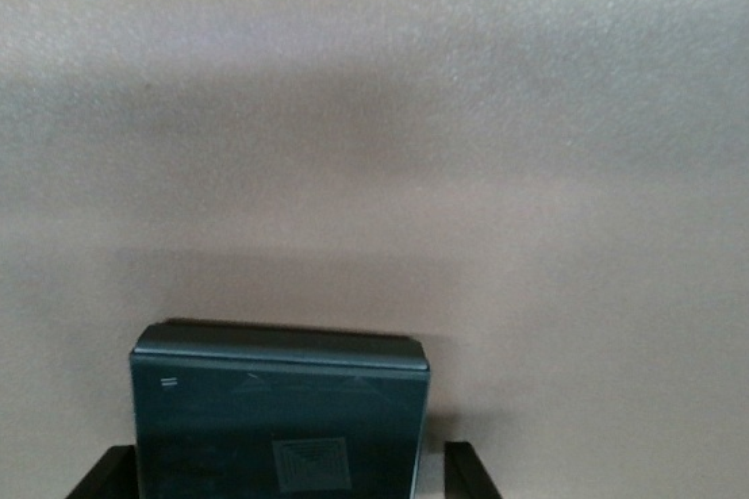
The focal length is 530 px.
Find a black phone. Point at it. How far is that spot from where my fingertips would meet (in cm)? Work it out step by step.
Where the fingertips would meet: pixel (292, 453), depth ≈ 16.4 cm
Black phone: pixel (284, 465), depth ≈ 12.3 cm
Forward = object depth - fingertip depth = 12.3 - 16.4 = -4.1 cm
Right of the fingertips ≈ 0.1 cm
Down from the fingertips ≈ -1.2 cm
Total distance = sqrt(forward^2 + right^2 + down^2) = sqrt((-4.1)^2 + 0.1^2 + (-1.2)^2) = 4.3 cm
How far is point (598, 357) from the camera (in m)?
0.13
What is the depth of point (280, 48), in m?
0.11
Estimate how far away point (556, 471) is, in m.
0.14
